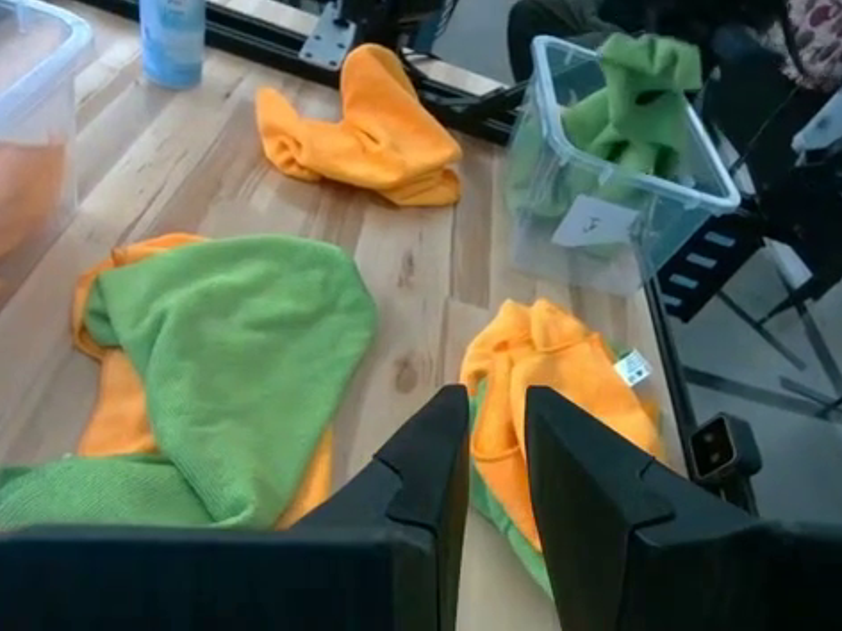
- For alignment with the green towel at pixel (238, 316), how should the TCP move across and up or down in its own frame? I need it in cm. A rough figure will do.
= 16 to the left / 8 down
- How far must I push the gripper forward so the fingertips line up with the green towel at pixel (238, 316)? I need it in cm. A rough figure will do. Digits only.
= 28
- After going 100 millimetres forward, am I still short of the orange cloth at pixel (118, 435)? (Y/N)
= Y.
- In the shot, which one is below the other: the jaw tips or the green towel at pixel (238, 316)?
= The jaw tips.
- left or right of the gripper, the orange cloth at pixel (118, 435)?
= left
